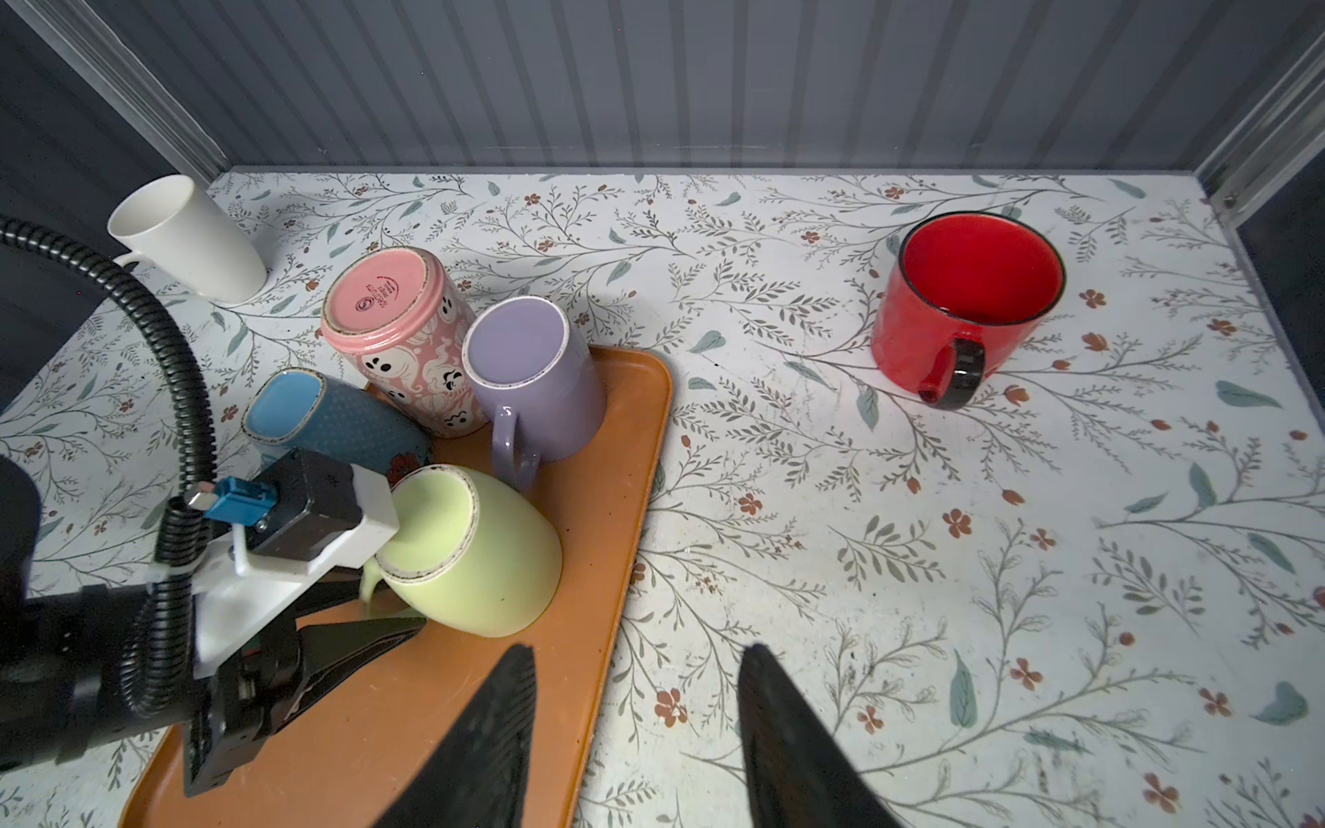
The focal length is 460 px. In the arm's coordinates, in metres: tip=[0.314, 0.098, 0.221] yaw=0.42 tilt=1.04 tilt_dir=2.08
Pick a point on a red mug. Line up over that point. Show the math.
Red mug: pixel (968, 301)
Spot straight below the gripper: (688, 703)
Gap right in the picture ~ 0.222 m
Gap up in the picture ~ 0.236 m
Picture right, in the arm's axes = (cos(yaw), sin(yaw)) = (cos(0.42), sin(0.42)) = (0.913, 0.408)
Picture up, in the arm's axes = (-sin(yaw), cos(yaw)) = (-0.408, 0.913)
Move = gap right * picture right + gap up * picture up = 0.222 * (0.913, 0.408) + 0.236 * (-0.408, 0.913) = (0.106, 0.306) m
New position = tip + move = (0.314, 0.098) + (0.106, 0.306) = (0.420, 0.404) m
Distance to move = sqrt(0.106**2 + 0.306**2) = 0.324 m
Lined up before moving (within 0.02 m)? 0.324 >= 0.02, so no
